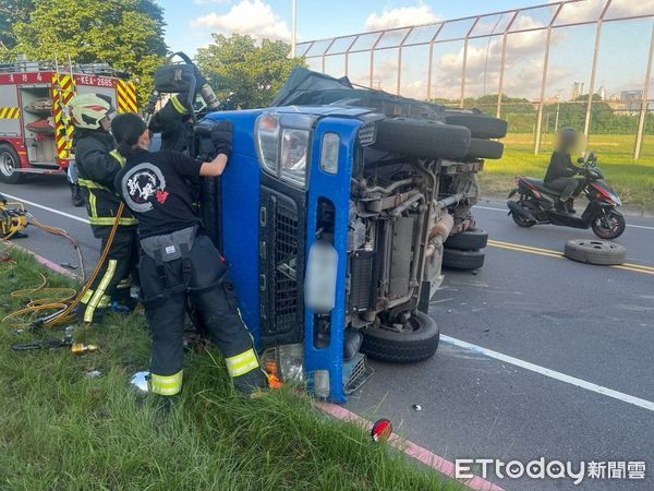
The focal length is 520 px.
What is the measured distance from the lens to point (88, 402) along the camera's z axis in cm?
276

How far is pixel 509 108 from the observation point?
19.0 metres

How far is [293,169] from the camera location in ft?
9.32

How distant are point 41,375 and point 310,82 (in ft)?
9.80

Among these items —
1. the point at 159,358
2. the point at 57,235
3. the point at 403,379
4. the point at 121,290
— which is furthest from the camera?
the point at 57,235

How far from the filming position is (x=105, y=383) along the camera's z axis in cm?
291

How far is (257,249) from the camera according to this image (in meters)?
3.10

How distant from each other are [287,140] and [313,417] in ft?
4.77

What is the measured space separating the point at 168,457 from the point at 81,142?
262 centimetres

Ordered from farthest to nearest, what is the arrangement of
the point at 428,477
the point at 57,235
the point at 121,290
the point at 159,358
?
1. the point at 57,235
2. the point at 121,290
3. the point at 159,358
4. the point at 428,477

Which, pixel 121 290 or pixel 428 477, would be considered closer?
pixel 428 477

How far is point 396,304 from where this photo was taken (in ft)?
11.5

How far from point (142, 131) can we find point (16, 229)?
15.3 feet

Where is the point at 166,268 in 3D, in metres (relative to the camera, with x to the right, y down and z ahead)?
(-0.88, 0.13, 2.87)

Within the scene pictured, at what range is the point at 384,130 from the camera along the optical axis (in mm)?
3066

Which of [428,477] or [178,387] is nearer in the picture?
[428,477]

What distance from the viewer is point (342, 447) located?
240 cm

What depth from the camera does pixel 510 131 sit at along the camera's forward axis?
19172 mm

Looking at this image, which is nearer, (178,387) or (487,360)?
(178,387)

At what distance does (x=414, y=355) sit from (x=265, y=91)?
17.8 meters

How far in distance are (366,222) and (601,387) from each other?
75.9 inches

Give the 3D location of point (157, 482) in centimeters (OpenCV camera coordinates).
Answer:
(-70, 98, 215)

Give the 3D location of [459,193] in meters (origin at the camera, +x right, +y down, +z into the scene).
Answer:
(1.32, -0.52, 5.20)
